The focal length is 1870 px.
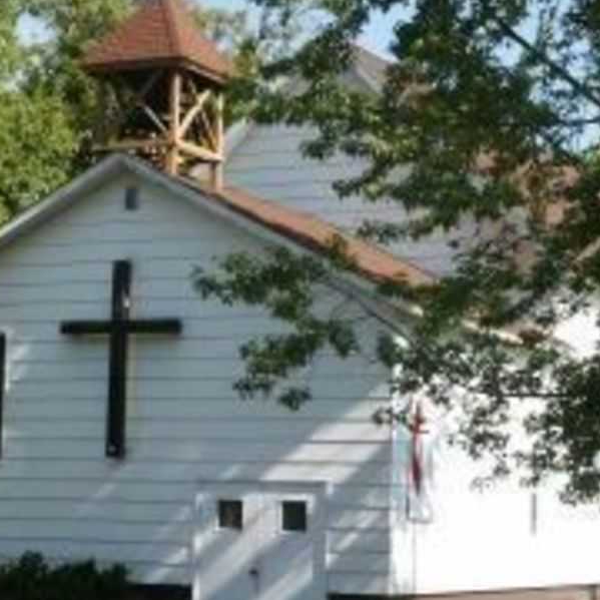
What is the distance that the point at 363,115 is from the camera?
18.1 m

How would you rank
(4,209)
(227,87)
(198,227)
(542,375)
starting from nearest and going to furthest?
(542,375) → (227,87) → (198,227) → (4,209)

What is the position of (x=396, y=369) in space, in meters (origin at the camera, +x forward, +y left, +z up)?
(19.47, -1.00, -0.72)

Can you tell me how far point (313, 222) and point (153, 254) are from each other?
3671mm

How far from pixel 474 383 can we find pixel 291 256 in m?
2.54

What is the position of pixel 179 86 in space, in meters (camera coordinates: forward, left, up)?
(27.51, 1.77, 3.13)

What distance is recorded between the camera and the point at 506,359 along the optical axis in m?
17.5

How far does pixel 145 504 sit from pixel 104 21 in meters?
16.8

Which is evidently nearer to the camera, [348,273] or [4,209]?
[348,273]

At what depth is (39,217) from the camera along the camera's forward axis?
1026 inches

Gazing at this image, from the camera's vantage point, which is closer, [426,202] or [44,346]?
[426,202]

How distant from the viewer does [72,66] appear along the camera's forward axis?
37778 millimetres

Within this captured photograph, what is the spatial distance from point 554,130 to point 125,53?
38.3 feet

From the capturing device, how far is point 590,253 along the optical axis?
1699 cm

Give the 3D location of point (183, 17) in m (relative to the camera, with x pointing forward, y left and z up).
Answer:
(28.27, 1.75, 4.26)

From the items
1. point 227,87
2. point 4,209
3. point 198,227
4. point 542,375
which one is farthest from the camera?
point 4,209

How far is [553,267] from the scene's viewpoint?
55.9 ft

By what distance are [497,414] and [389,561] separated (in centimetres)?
544

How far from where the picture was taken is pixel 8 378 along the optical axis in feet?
85.6

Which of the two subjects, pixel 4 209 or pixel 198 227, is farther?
pixel 4 209

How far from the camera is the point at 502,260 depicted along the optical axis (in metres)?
17.7

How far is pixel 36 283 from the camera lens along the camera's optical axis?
26.2m

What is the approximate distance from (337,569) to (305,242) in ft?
13.3
